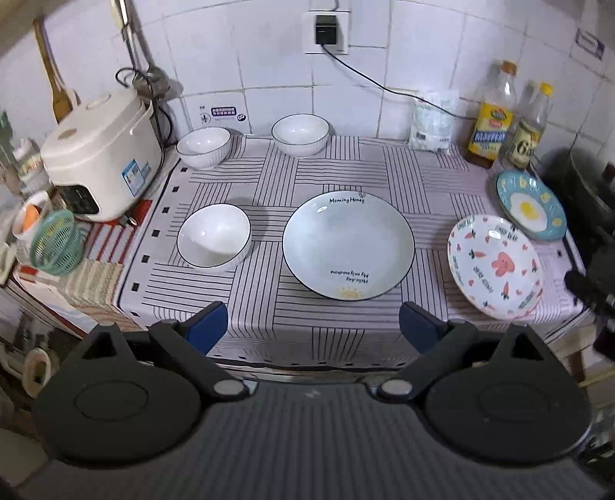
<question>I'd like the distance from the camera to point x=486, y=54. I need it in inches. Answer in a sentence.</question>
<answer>Point x=486, y=54 lies at roughly 17.1 in from the camera.</answer>
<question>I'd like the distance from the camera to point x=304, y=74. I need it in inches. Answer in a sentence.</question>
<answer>Point x=304, y=74 lies at roughly 21.2 in from the camera.</answer>
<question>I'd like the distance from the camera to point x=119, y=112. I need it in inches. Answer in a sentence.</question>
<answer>Point x=119, y=112 lies at roughly 16.6 in from the camera.</answer>
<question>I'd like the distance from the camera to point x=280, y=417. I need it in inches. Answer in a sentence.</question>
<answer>Point x=280, y=417 lies at roughly 2.0 in from the camera.</answer>
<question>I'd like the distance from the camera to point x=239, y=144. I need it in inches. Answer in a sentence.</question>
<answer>Point x=239, y=144 lies at roughly 25.3 in from the camera.</answer>
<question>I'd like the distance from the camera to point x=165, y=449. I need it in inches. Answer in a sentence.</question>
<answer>Point x=165, y=449 lies at roughly 1.5 in from the camera.</answer>
